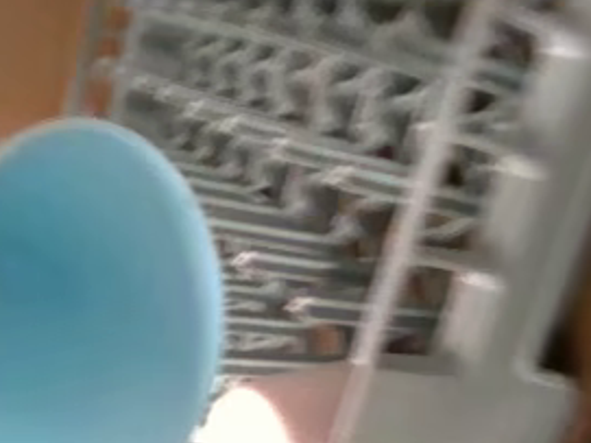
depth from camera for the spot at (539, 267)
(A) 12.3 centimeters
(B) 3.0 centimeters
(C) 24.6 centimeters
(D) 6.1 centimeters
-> C
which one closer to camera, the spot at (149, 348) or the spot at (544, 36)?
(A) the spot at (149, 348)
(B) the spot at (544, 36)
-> A
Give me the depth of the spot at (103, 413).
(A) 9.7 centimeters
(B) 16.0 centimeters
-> B
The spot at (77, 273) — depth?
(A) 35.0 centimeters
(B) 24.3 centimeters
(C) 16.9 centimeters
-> C
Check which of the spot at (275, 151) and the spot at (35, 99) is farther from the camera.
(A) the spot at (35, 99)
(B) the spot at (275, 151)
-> A
